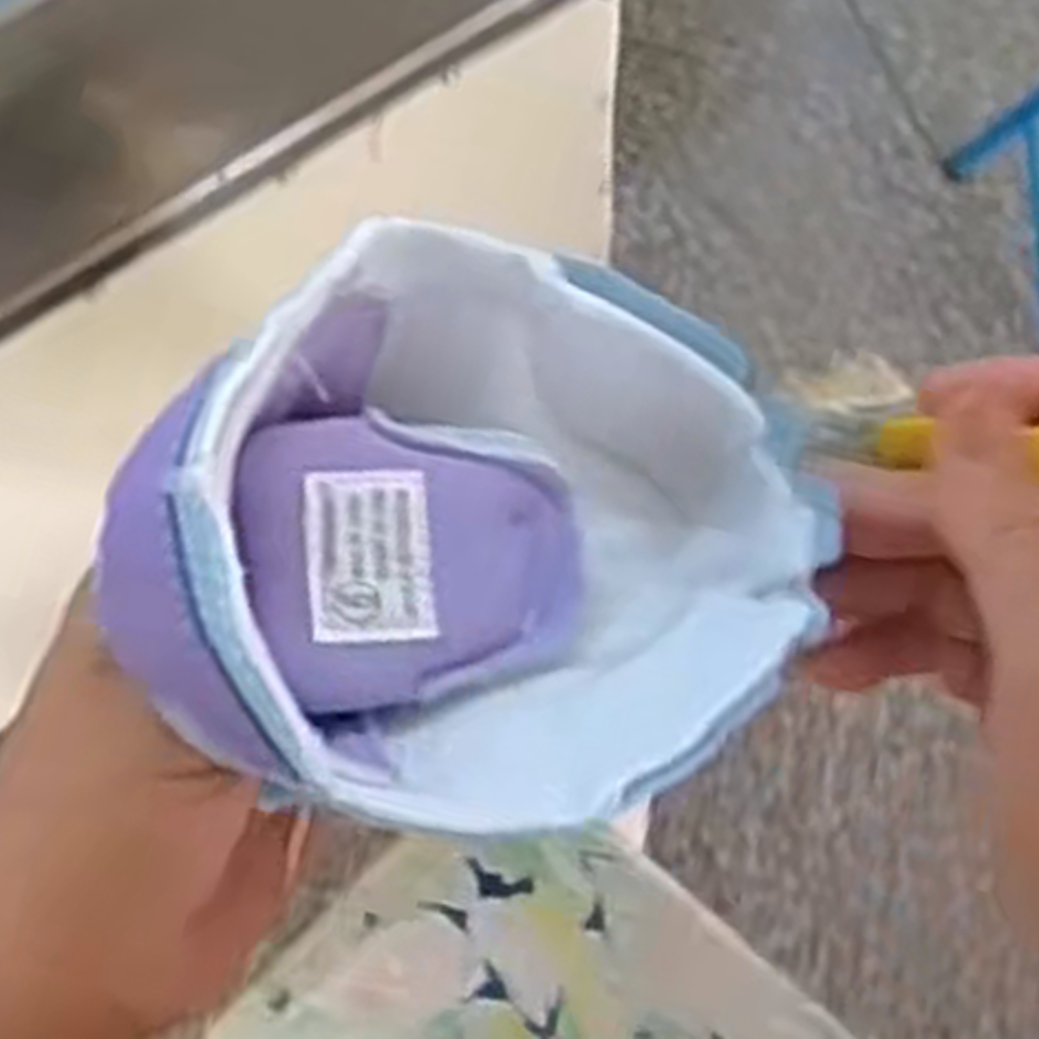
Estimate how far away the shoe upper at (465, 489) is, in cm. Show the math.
Edges: (97, 535), (839, 535)
Physical size ≈ 14.8 cm
Apparent size = 839 − 97 = 742 px
Focal length ≈ 1760 px
Depth = focal length × physical size ÷ apparent size = 1760 × 14.8 ÷ 742 = 35.1 cm
